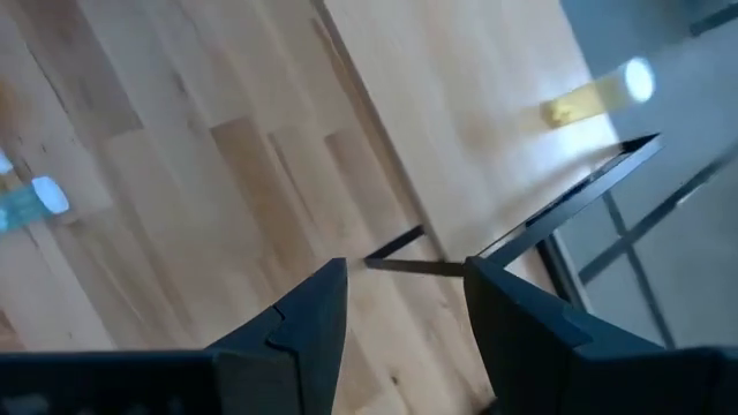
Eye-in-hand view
Input: If the robot pushed the white cap seen at x=50, y=191 sideways toward the pale yellow bottle seen at x=624, y=88, would it push to the left or right, as seen by the camera?
A) right
B) left
Output: A) right
Input: If the white cap seen at x=50, y=191 and the pale yellow bottle seen at x=624, y=88 swapped places, which way would the white cap seen at x=50, y=191 have to move across the image, right or left?
A) right
B) left
Output: A) right
Input: Cropping in from just one edge, from which edge, top or bottom, would the white cap seen at x=50, y=191 survive longer than the pale yellow bottle seen at x=624, y=88?
A) top
B) bottom
Output: A) top
